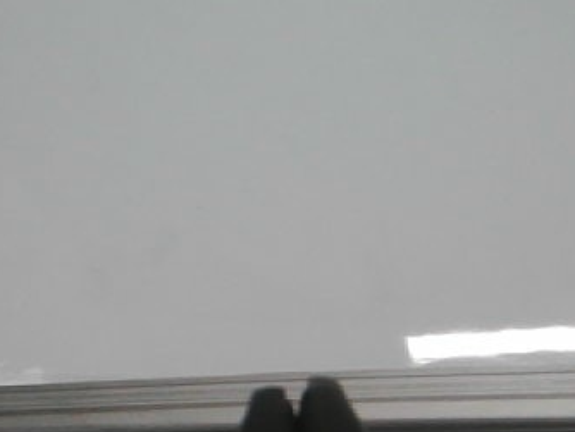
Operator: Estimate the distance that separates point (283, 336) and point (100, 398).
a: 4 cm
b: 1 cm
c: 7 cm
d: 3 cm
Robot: c
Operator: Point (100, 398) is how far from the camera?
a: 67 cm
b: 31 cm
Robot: b
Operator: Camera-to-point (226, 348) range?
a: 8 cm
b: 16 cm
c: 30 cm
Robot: c
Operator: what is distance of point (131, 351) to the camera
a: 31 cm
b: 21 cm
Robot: a
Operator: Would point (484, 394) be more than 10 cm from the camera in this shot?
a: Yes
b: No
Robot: a
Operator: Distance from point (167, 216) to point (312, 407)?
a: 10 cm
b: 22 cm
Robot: b
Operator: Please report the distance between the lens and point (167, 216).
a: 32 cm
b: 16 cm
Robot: a
